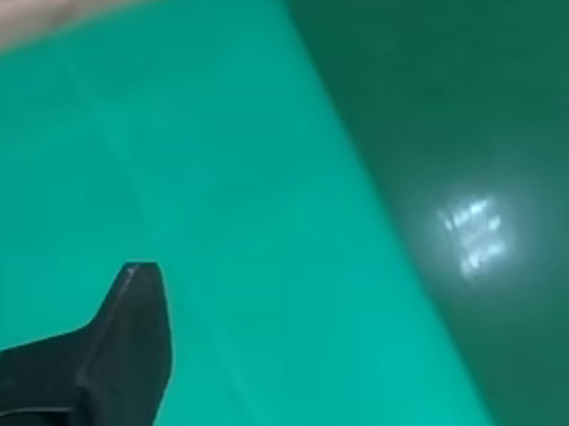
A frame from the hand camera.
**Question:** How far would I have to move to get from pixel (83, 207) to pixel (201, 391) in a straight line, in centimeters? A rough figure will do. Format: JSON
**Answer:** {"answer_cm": 9}

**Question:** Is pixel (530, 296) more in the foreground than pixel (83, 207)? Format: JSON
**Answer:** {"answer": false}

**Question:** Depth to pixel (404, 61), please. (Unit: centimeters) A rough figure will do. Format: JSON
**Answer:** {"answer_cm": 46}

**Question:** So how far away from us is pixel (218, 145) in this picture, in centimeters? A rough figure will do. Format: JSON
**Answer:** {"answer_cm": 41}

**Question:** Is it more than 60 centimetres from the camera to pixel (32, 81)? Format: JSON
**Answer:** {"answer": false}

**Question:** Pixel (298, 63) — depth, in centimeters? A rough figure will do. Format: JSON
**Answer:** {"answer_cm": 44}

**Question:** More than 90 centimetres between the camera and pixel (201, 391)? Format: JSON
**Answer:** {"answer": false}

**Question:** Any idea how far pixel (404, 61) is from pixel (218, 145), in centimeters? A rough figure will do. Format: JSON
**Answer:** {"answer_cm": 12}

